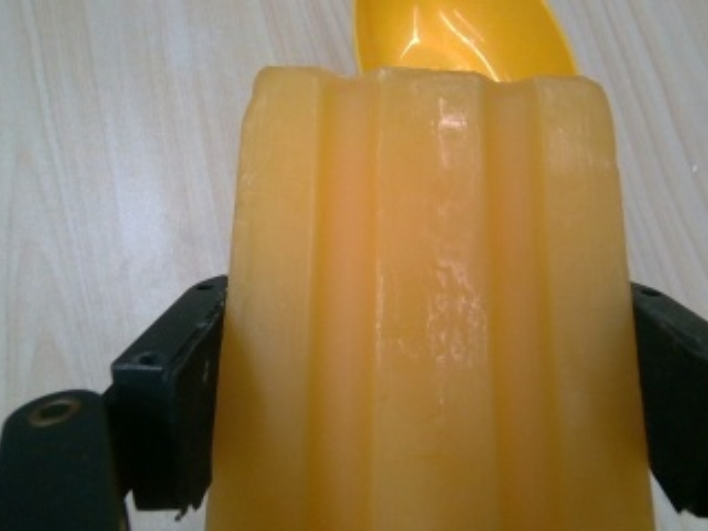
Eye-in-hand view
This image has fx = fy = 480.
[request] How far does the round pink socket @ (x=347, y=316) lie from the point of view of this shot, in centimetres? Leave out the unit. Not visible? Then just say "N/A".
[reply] N/A
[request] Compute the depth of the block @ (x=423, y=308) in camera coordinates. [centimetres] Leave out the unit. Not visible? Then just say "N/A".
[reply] 7.7
